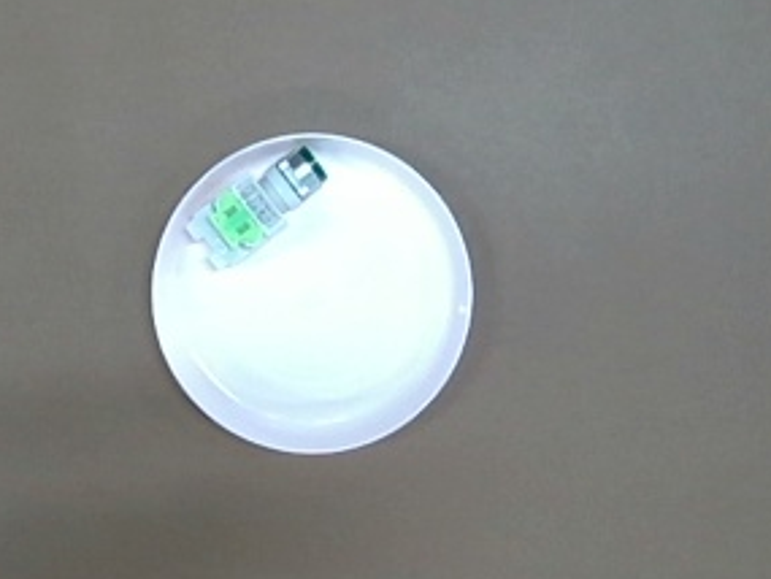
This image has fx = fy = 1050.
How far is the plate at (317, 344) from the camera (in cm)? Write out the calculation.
Actual size ≈ 18.5 cm
Opposite edges: (312, 133), (312, 453)
Apparent size = 453 - 133 = 320 px
Distance = focal length * actual size / apparent size = 1050 * 18.5 / 320 = 60.7 cm
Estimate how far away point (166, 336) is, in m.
0.611
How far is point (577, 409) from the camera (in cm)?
62.0
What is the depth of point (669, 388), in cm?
61.7
